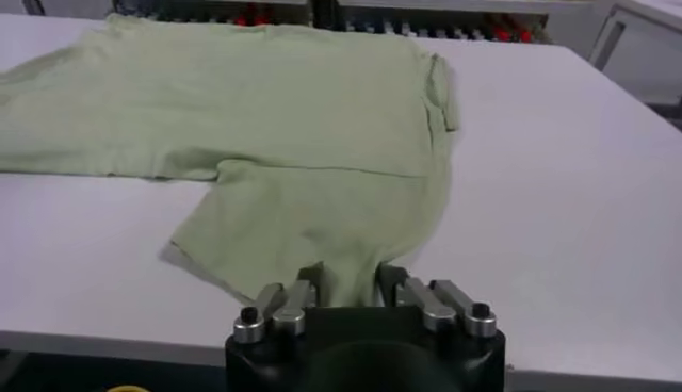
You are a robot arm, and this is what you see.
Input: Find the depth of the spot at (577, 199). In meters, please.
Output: 0.362m.
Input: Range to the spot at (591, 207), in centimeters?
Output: 35.5cm.
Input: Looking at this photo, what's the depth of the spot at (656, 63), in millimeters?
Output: 1938mm.
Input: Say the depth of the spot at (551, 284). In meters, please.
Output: 0.285m.
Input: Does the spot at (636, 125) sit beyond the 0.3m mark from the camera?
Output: Yes.
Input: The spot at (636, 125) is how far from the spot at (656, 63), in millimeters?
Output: 2075mm.
